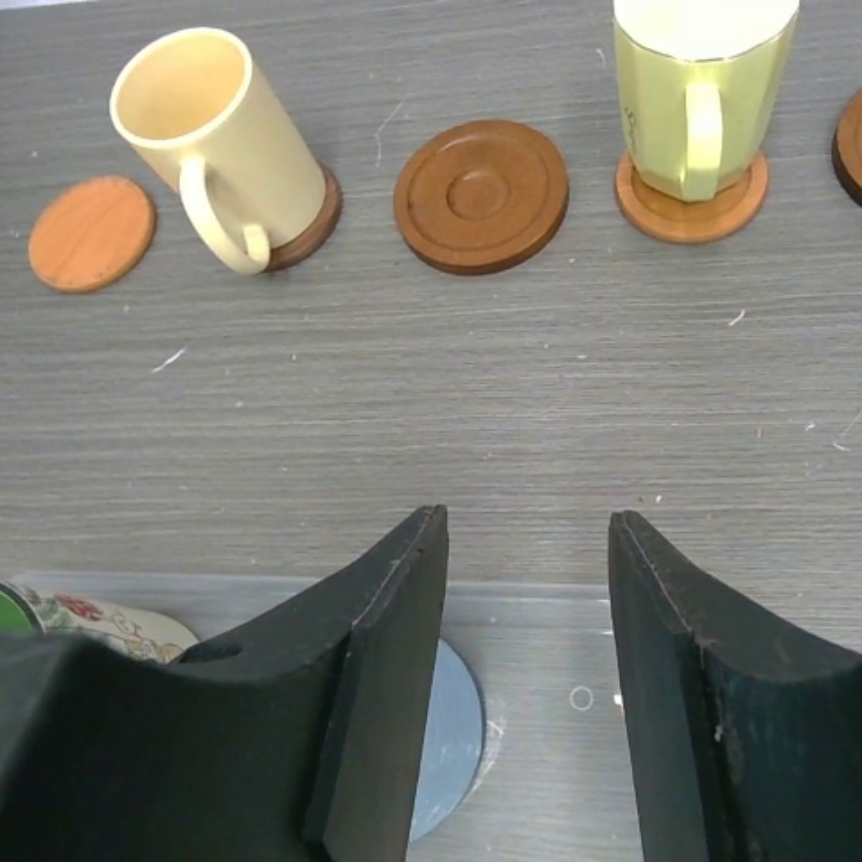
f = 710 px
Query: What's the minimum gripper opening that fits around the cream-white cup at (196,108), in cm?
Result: 7.6
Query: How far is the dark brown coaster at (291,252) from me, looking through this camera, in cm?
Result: 44.0
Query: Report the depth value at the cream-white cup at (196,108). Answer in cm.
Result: 41.1
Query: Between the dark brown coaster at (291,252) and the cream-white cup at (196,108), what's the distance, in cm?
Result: 9.5
